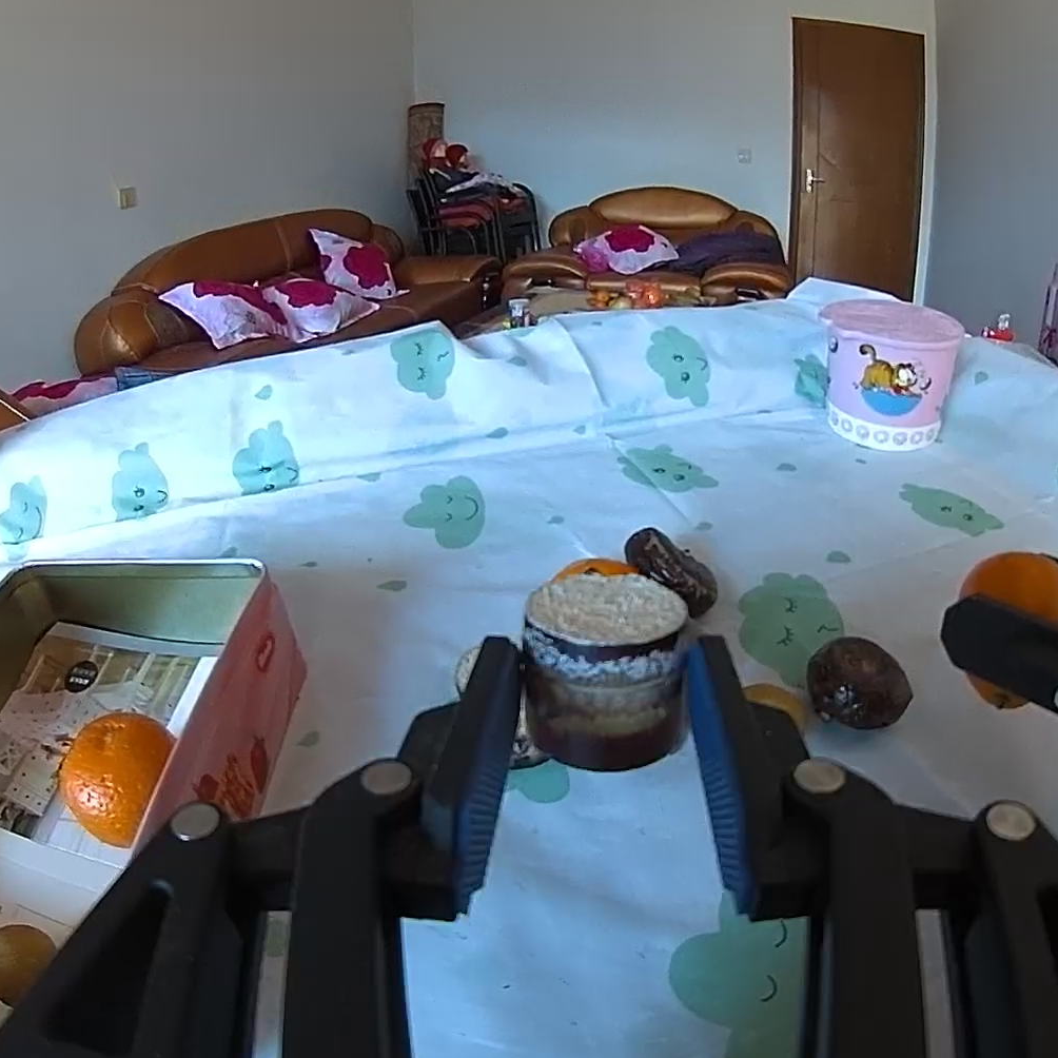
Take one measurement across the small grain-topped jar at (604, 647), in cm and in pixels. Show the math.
Real size ≈ 3.9 cm
Edge pixels: (604, 575), (604, 769)
Size in the image = 769 - 575 = 194 px
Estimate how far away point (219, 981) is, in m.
0.045
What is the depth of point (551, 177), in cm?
391.6
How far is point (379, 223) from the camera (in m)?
3.669
